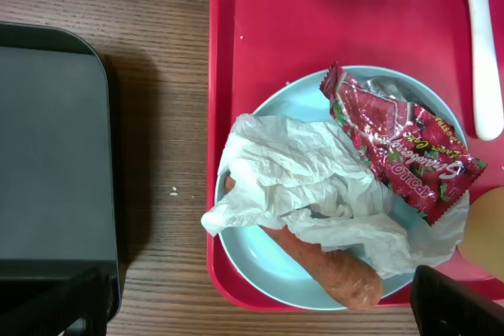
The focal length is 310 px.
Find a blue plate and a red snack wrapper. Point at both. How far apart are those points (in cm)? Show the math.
Blue plate: at (268, 267), depth ≈ 24.2 cm
Red snack wrapper: at (416, 156), depth ≈ 21.4 cm
Gap in the image plane ≈ 13.4 cm
Depth gap = 24.2 − 21.4 = 2.8 cm
Total distance = √(gap in the image plane² + depth gap²) = √(13.4² + 2.8²) = 13.7 cm
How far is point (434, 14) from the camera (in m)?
0.206
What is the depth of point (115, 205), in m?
0.194
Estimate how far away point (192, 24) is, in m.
0.194
